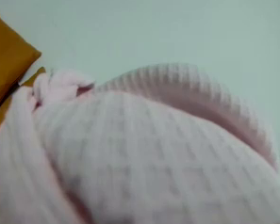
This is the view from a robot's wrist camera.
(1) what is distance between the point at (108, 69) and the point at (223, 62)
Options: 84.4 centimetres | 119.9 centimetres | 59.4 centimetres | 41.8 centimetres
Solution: 59.4 centimetres
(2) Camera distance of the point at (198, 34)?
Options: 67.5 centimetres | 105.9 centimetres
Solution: 67.5 centimetres
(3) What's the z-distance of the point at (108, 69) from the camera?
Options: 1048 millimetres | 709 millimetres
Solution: 709 millimetres
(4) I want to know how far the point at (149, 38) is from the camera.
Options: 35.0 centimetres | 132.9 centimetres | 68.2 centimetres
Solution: 68.2 centimetres
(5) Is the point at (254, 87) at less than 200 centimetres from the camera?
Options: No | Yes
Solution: Yes
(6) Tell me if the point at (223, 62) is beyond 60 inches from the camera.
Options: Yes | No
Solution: No
